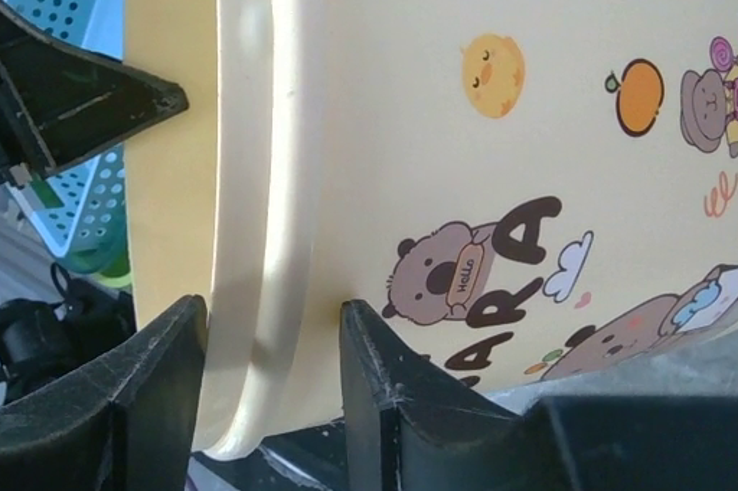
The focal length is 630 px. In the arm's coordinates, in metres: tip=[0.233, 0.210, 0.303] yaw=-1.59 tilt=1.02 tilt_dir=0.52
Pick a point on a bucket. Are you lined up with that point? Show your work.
Bucket: pixel (513, 141)
Going straight down, the gripper lands at: (274, 310)
Offset right in the image: about 0.041 m
Offset up in the image: about 0.041 m
Image right, in the arm's axes = (cos(yaw), sin(yaw)) = (cos(-1.59), sin(-1.59)) = (-0.019, -1.000)
Image up, in the arm's axes = (-sin(yaw), cos(yaw)) = (1.000, -0.019)
Move = offset right * image right + offset up * image up = 0.041 * (-0.019, -1.000) + 0.041 * (1.000, -0.019) = (0.040, -0.042) m
Target = tip + move = (0.233, 0.210) + (0.040, -0.042) = (0.273, 0.168) m
Distance to move = sqrt(0.040^2 + (-0.042)^2) = 0.058 m
Lined up (within 0.02 m)? 0.058 >= 0.02, so no
